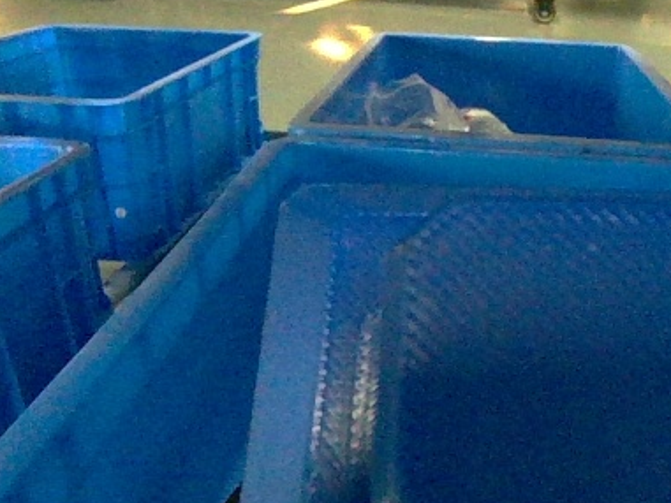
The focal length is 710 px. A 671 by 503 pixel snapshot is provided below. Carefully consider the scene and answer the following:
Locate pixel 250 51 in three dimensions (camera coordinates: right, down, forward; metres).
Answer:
(-0.112, -0.271, 1.001)

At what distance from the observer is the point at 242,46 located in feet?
3.13

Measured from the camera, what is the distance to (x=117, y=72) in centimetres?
108.2

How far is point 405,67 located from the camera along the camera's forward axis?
3.228 ft

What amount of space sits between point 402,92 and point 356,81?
0.05 meters

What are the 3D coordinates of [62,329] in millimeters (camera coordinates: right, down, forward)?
(-193, 57, 536)

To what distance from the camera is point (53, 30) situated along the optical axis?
3.526 ft

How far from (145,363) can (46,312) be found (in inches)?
8.80

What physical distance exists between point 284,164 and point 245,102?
47.3 cm

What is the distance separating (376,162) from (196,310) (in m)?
0.22

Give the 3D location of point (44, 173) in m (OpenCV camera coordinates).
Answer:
(-0.191, -0.051, 0.503)

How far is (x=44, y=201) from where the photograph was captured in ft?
1.66

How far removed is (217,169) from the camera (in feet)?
2.95

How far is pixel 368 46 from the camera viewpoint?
0.90 metres

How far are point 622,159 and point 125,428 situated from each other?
0.40 meters

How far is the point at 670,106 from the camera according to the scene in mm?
656

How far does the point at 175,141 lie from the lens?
0.77 meters
